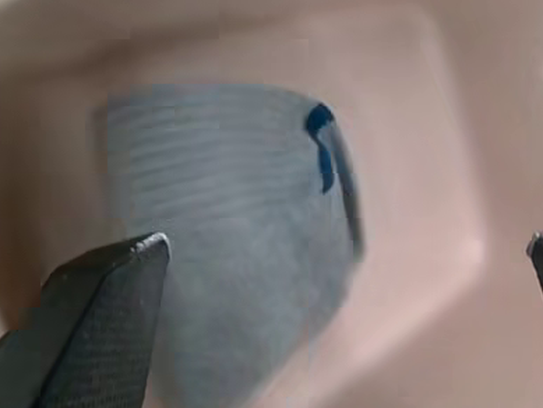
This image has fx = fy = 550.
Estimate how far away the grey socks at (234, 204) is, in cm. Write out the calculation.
Actual span ~ 10.5 cm
Edge pixels: (202, 83), (279, 368)
Span in pixels = sqrt((279 - 202)**2 + (368 - 83)**2) = 295 px
Depth = focal length * actual span / span in pixels = 550 * 10.5 / 295 = 19.6 cm
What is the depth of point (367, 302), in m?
0.232
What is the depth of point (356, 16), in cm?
22.7
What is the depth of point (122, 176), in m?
0.158
